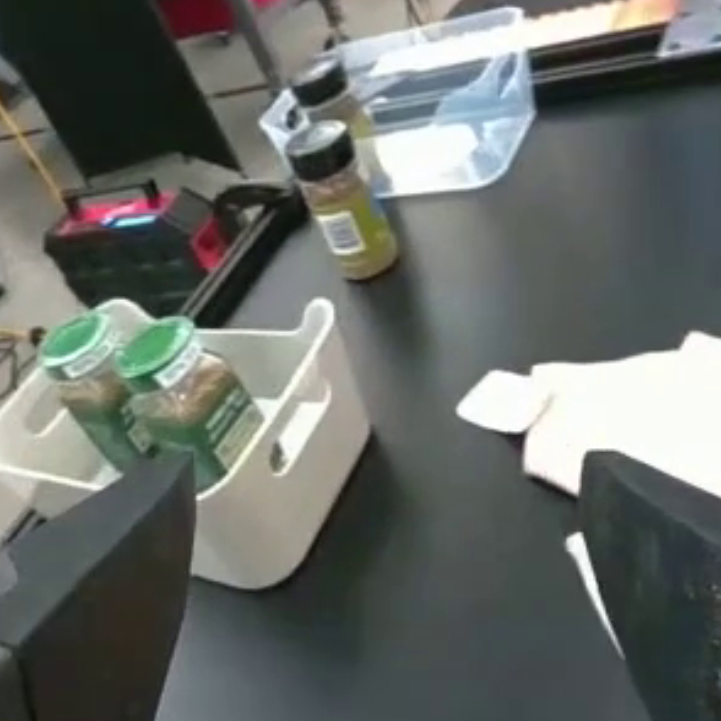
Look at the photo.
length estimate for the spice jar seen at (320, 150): 110 mm.
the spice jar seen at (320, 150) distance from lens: 510 mm.
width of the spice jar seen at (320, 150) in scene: 43 mm.
